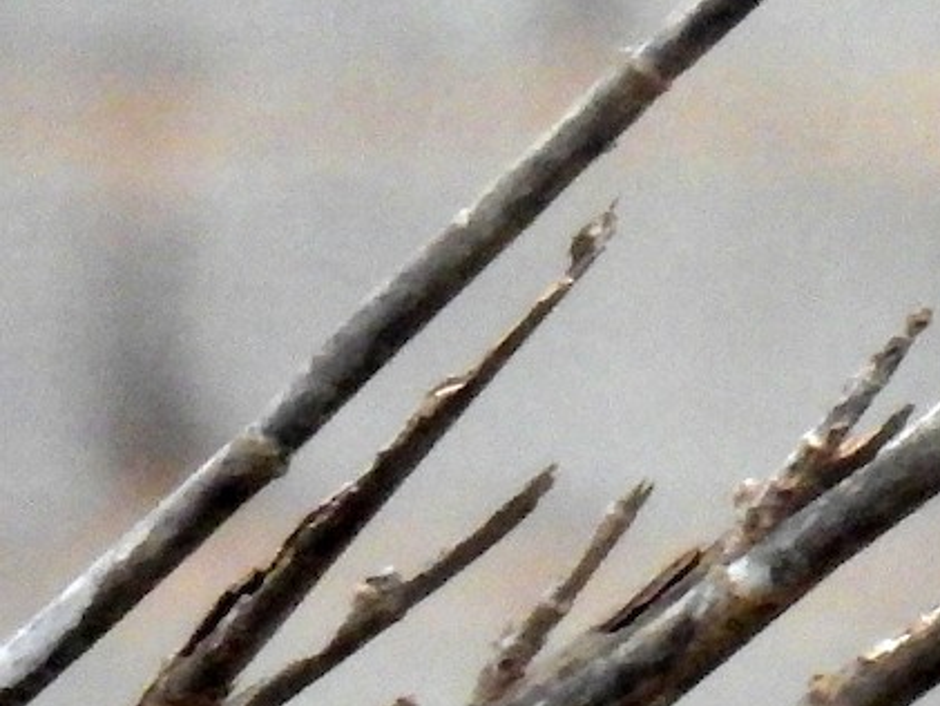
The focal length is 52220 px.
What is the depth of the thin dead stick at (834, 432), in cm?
1546.7
